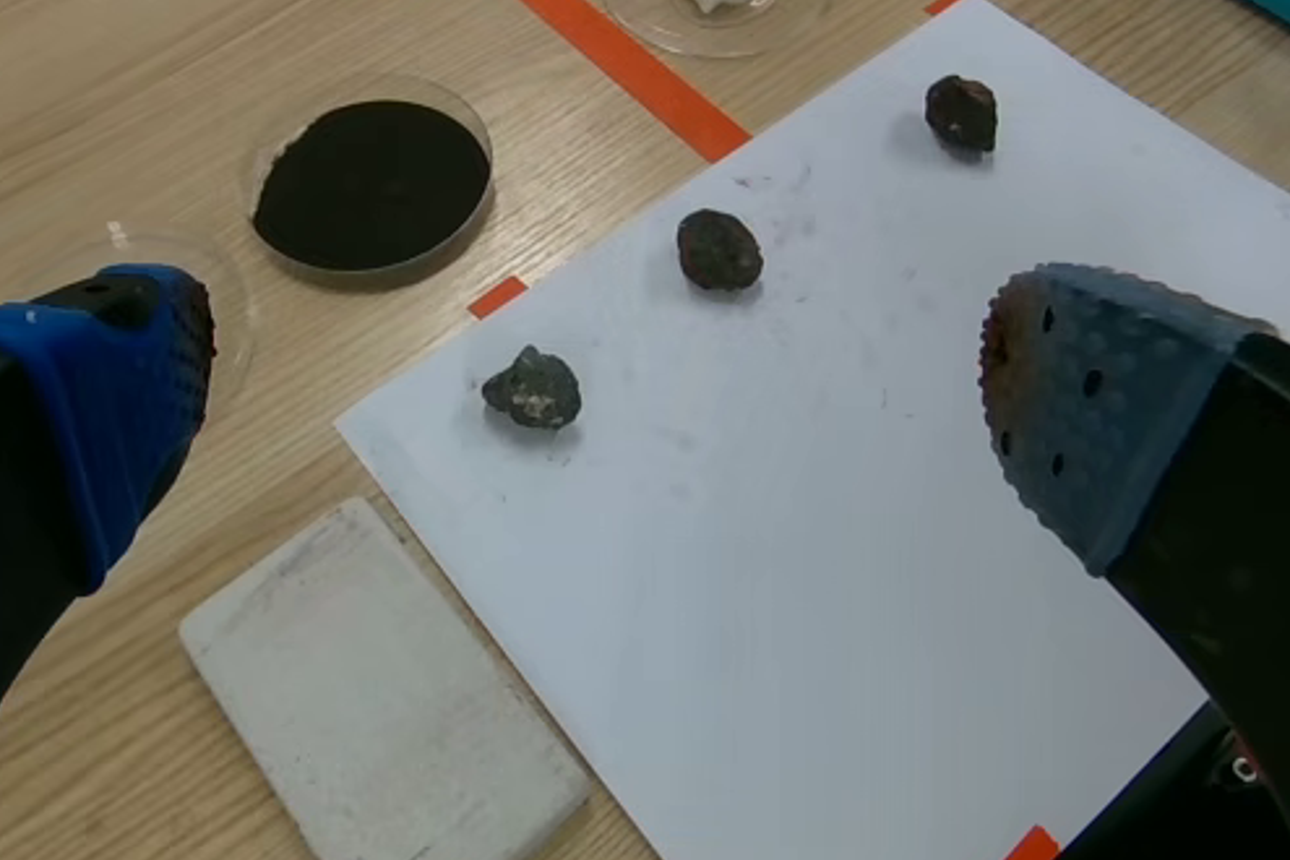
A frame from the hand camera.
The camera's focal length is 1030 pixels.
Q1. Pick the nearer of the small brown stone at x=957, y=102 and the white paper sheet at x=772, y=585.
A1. white paper sheet

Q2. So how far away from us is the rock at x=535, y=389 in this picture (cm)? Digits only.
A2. 30.0

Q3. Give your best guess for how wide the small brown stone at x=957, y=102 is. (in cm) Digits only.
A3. 2.2

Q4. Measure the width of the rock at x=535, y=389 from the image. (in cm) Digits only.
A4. 2.3

